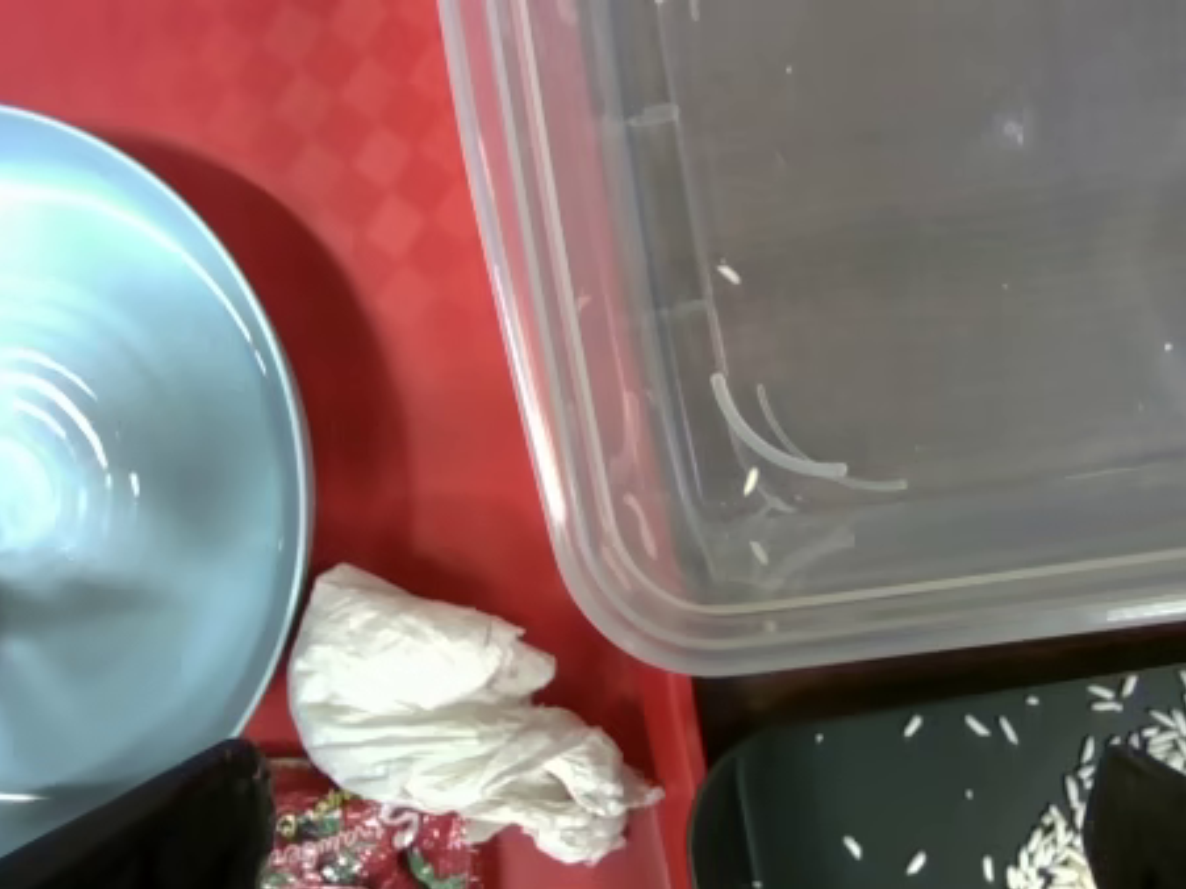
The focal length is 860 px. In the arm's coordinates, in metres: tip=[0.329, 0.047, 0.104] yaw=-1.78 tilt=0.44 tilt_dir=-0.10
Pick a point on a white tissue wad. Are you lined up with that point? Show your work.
White tissue wad: pixel (453, 711)
Going straight down, the gripper lands at: (703, 623)
Gap right in the image ≈ -0.054 m
Gap up in the image ≈ -0.017 m
Image right, in the arm's axes = (cos(yaw), sin(yaw)) = (cos(-1.78), sin(-1.78)) = (-0.208, -0.978)
Image up, in the arm's axes = (-sin(yaw), cos(yaw)) = (0.978, -0.208)
Move = gap right × image right + gap up × image up = -0.054 × (-0.208, -0.978) + (-0.017) × (0.978, -0.208) = (-0.005, 0.056) m
New position = tip + move = (0.329, 0.047) + (-0.005, 0.056) = (0.324, 0.103) m
Length of the move = √((-0.005)² + 0.056²) = 0.056 m
Lined up (within 0.02 m)? 0.056 ≥ 0.02, so no
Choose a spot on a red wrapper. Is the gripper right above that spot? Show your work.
Red wrapper: pixel (358, 864)
Going straight down, the gripper lands at: (703, 623)
Gap right in the image ≈ -0.083 m
Gap up in the image ≈ -0.061 m
Image right, in the arm's axes = (cos(yaw), sin(yaw)) = (cos(-1.78), sin(-1.78)) = (-0.208, -0.978)
Image up, in the arm's axes = (-sin(yaw), cos(yaw)) = (0.978, -0.208)
Move = gap right × image right + gap up × image up = -0.083 × (-0.208, -0.978) + (-0.061) × (0.978, -0.208) = (-0.042, 0.094) m
New position = tip + move = (0.329, 0.047) + (-0.042, 0.094) = (0.287, 0.141) m
Length of the move = √((-0.042)² + 0.094²) = 0.103 m
Lined up (within 0.02 m)? 0.103 ≥ 0.02, so no
